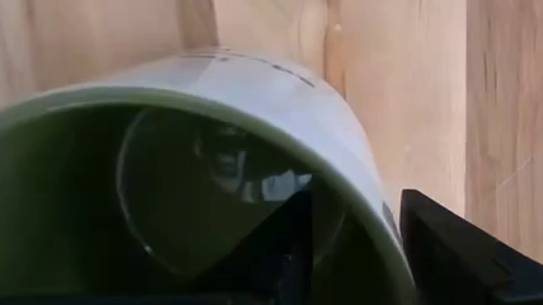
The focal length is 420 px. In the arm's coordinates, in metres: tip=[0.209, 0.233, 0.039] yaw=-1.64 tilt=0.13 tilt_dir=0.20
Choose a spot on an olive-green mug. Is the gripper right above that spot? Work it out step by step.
Olive-green mug: pixel (159, 174)
Spot straight below the gripper: (352, 157)
Offset right in the image ≈ -0.070 m
Offset up in the image ≈ -0.004 m
Image right, in the arm's axes = (cos(yaw), sin(yaw)) = (cos(-1.64), sin(-1.64)) = (-0.069, -0.998)
Image up, in the arm's axes = (-sin(yaw), cos(yaw)) = (0.998, -0.069)
Move = offset right × image right + offset up × image up = -0.070 × (-0.069, -0.998) + (-0.004) × (0.998, -0.069) = (0.001, 0.070) m
New position = tip + move = (0.209, 0.233) + (0.001, 0.070) = (0.210, 0.303) m
Distance to move = √(0.001² + 0.070²) = 0.070 m
Lined up (within 0.02 m)? 0.070 ≥ 0.02, so no
